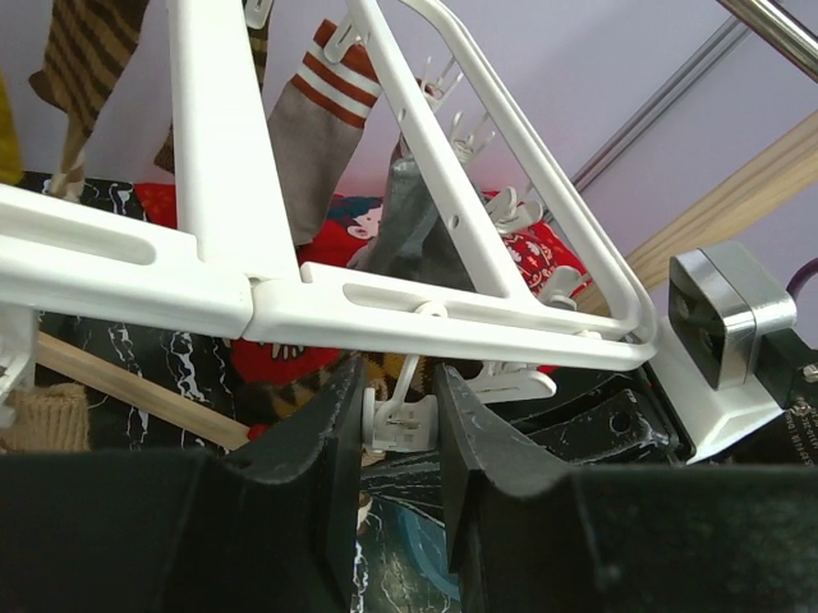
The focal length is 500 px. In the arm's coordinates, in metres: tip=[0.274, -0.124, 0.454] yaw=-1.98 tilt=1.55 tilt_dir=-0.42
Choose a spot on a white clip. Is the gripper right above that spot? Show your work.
White clip: pixel (396, 424)
Where the gripper would land: (404, 375)
Error right in the image ~ 0.001 m
Error up in the image ~ -0.013 m
Image right, in the arm's axes = (cos(yaw), sin(yaw)) = (cos(-1.98), sin(-1.98)) = (-0.398, -0.917)
Image up, in the arm's axes = (-sin(yaw), cos(yaw)) = (0.917, -0.398)
Move = error right * image right + error up * image up = 0.001 * (-0.398, -0.917) + (-0.013) * (0.917, -0.398) = (-0.012, 0.004) m
New position = tip + move = (0.274, -0.124) + (-0.012, 0.004) = (0.262, -0.120) m
Distance to move = sqrt((-0.012)**2 + 0.004**2) = 0.013 m
Lined up (within 0.02 m)? 0.013 < 0.02, so yes
